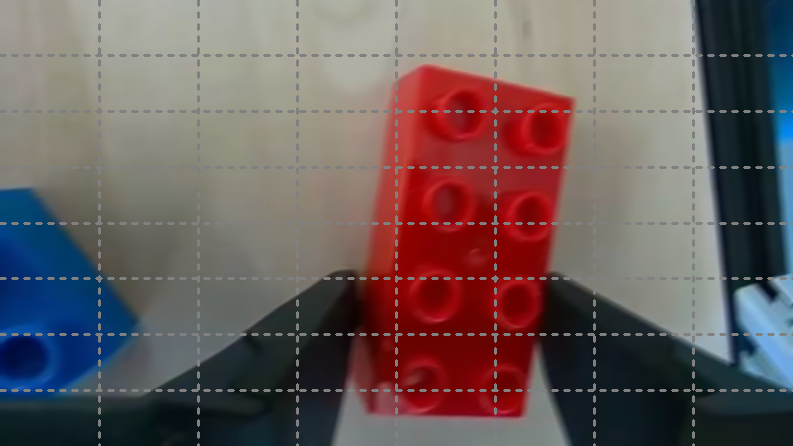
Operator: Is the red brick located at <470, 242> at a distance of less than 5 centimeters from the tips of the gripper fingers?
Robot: yes
